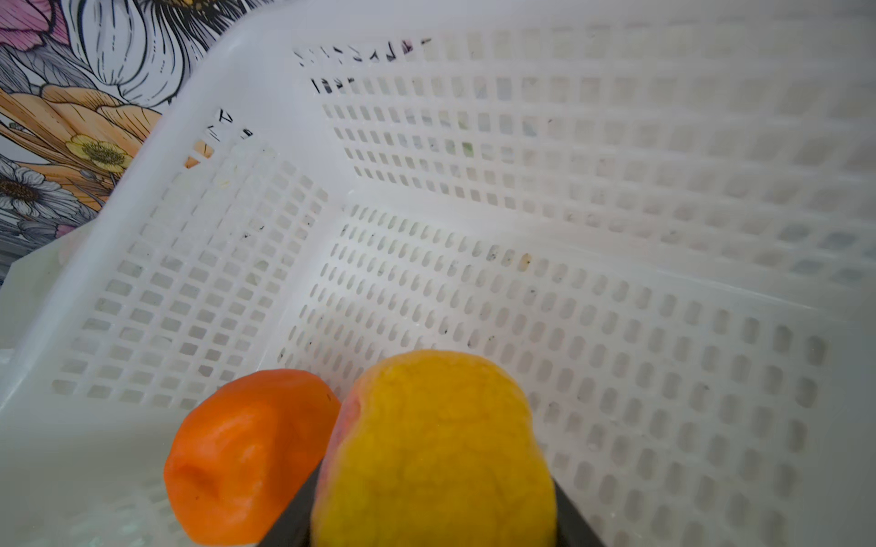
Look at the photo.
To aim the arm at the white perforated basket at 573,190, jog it 6.8cm right and 6.2cm up.
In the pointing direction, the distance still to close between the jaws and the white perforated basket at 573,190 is 8.2cm.
